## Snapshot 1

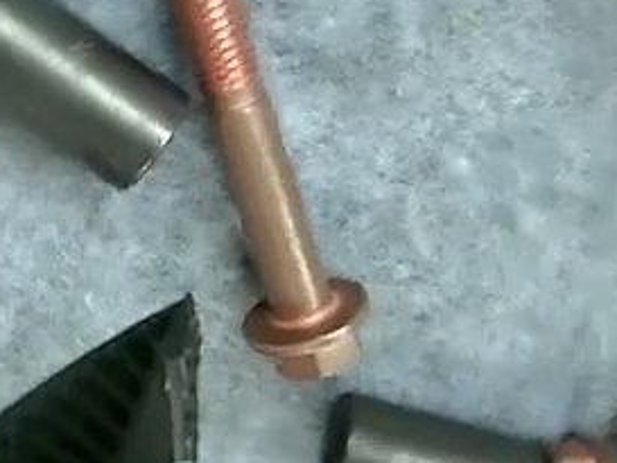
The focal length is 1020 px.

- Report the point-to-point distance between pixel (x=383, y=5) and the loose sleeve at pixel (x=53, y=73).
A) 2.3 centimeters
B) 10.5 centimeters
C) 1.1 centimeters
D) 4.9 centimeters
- D
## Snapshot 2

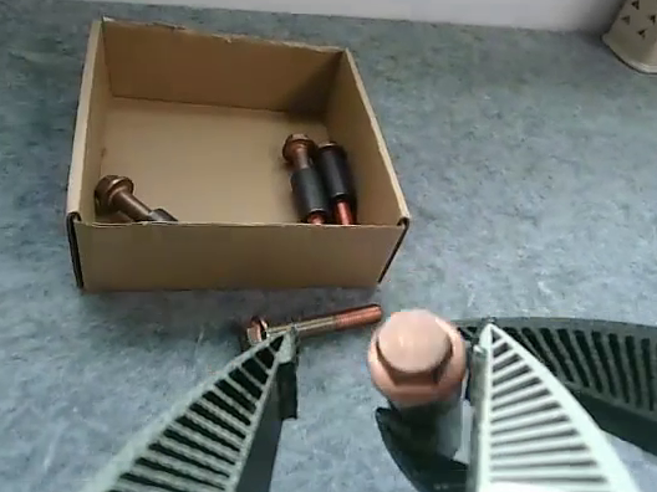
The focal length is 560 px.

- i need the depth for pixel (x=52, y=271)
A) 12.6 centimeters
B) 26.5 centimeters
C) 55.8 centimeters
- B
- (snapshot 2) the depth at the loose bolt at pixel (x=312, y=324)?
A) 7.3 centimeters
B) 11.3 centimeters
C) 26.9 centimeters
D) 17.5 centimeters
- C
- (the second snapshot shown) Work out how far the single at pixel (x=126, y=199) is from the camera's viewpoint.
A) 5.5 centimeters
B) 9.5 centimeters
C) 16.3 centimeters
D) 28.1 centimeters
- D
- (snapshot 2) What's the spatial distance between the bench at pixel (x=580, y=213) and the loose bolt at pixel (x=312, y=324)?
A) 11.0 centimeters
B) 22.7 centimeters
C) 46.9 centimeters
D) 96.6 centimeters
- B
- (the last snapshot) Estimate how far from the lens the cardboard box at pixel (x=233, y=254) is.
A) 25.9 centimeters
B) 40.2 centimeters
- A
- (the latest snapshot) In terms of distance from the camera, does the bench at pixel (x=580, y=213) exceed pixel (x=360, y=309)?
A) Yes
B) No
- A
